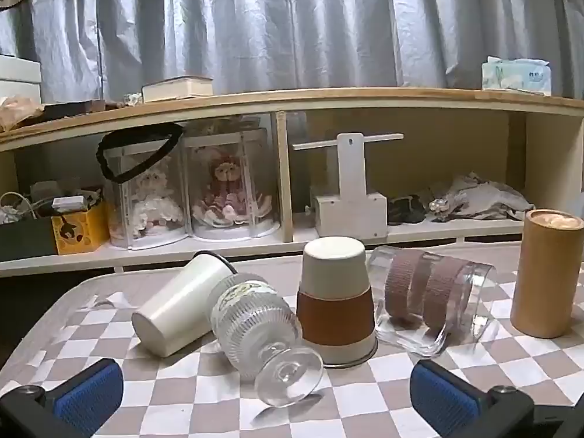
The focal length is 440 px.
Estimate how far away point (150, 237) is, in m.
0.885
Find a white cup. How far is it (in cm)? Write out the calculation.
Position in the image: (174, 311)
Edges: (144, 346), (231, 266)
Span in pixels = √((231 − 144)² + (346 − 266)²) = 118 px
Actual span ≈ 12.1 cm
Depth = focal length × actual span ÷ span in pixels = 440 × 12.1 ÷ 118 = 45.1 cm
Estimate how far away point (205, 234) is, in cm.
89.0
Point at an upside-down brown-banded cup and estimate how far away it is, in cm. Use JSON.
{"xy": [334, 303], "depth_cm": 37.7}
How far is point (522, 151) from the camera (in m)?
1.017
